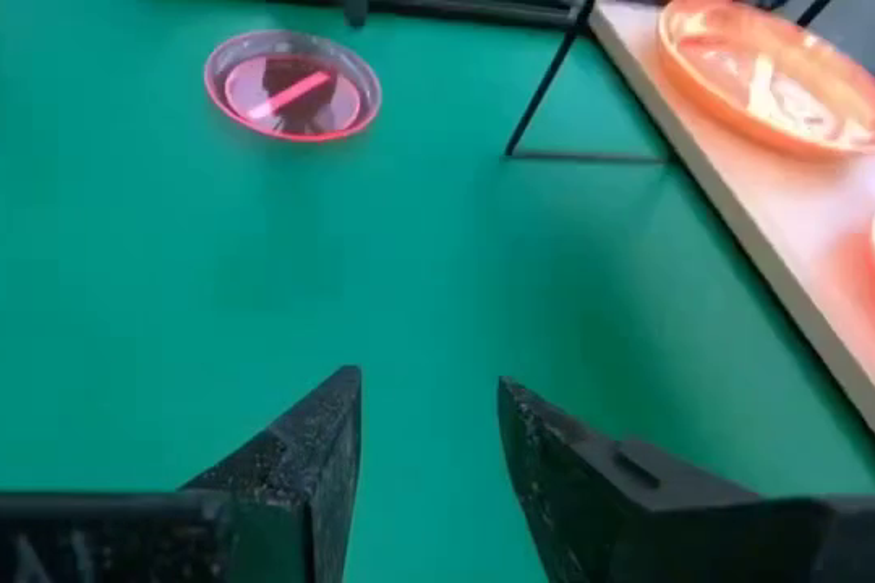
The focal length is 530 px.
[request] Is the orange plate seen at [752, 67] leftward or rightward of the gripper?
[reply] right
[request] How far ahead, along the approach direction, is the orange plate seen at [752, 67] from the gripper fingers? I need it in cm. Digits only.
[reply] 26.4
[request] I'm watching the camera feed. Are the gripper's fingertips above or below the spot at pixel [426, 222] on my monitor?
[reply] below
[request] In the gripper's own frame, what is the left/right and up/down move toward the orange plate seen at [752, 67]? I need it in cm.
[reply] right 23.1, up 7.5
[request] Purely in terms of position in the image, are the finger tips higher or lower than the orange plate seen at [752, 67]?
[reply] lower
